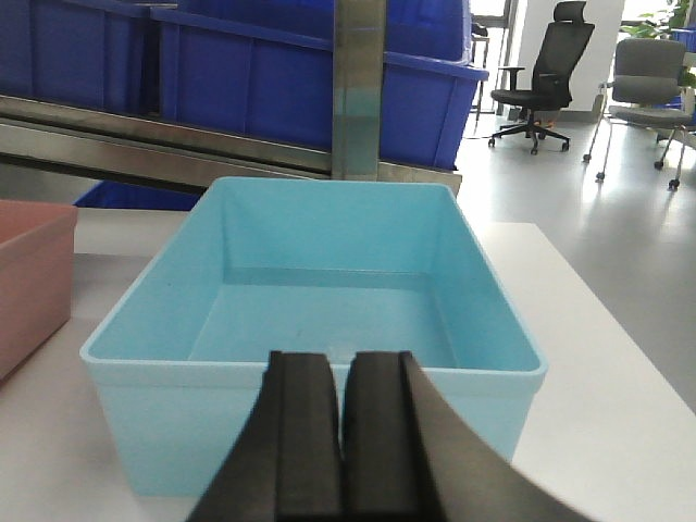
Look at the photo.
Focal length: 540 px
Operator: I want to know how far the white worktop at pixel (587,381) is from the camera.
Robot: The camera is 44 cm from the white worktop at pixel (587,381).
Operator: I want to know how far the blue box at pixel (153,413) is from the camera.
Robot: The camera is 29 cm from the blue box at pixel (153,413).
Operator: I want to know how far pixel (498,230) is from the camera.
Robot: The camera is 73 cm from pixel (498,230).
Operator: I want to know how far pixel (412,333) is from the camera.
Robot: The camera is 49 cm from pixel (412,333).
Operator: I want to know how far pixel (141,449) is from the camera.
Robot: The camera is 30 cm from pixel (141,449).
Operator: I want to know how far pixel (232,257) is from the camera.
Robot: The camera is 58 cm from pixel (232,257).
